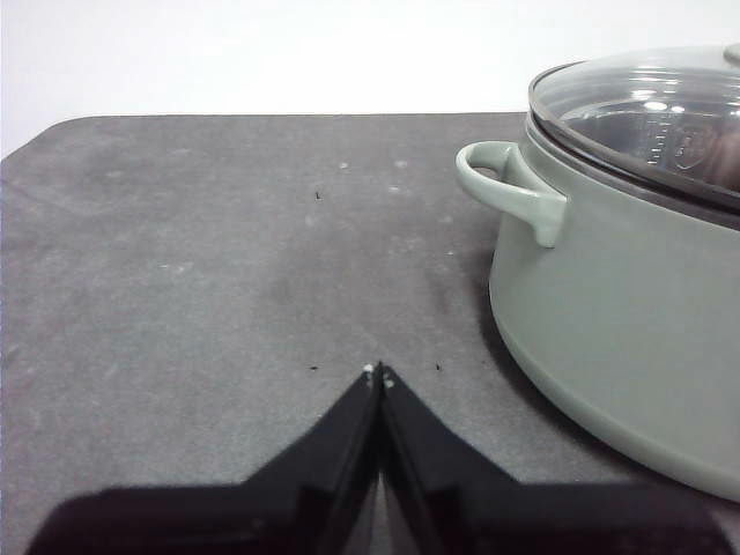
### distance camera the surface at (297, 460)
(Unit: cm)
8.5

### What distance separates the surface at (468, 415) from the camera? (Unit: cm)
27.7

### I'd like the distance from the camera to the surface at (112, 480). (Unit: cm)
24.2

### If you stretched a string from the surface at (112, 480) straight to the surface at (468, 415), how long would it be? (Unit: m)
0.174

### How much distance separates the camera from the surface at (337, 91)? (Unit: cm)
72.6

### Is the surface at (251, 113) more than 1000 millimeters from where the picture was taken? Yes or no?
no

